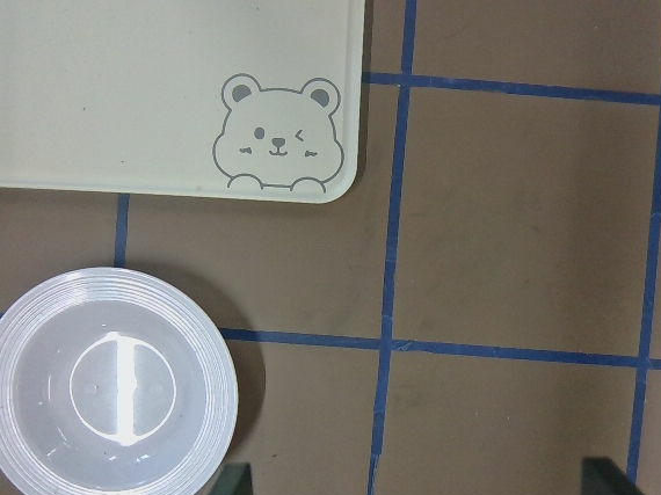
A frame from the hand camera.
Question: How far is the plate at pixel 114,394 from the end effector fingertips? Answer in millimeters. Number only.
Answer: 414

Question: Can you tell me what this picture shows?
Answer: A white tray with a cartoon bear on it and a round, pale translucent dish sit on a brown surface marked with a grid of blue lines, with dark gripper tips at the bottom edge.

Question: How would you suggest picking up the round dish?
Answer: Gently grip it by the rim.

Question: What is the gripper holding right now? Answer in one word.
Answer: Nothing

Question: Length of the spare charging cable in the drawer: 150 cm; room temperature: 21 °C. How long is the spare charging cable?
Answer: The spare charging cable is 150 cm long.

